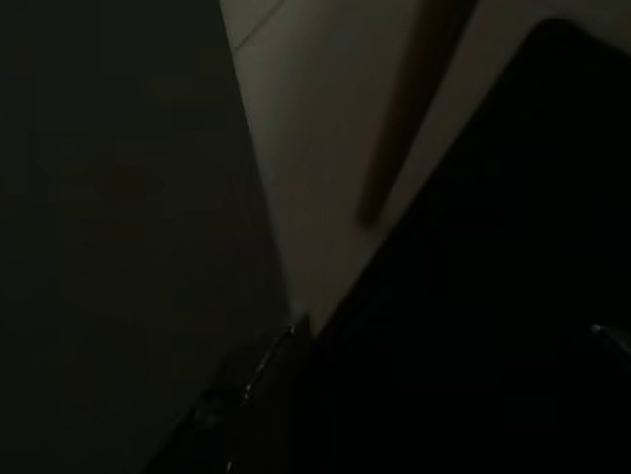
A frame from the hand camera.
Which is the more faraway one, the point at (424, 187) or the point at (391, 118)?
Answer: The point at (424, 187).
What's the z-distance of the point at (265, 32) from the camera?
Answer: 99.8 cm.
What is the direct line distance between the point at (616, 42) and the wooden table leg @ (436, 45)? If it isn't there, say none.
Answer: 50.5 cm.
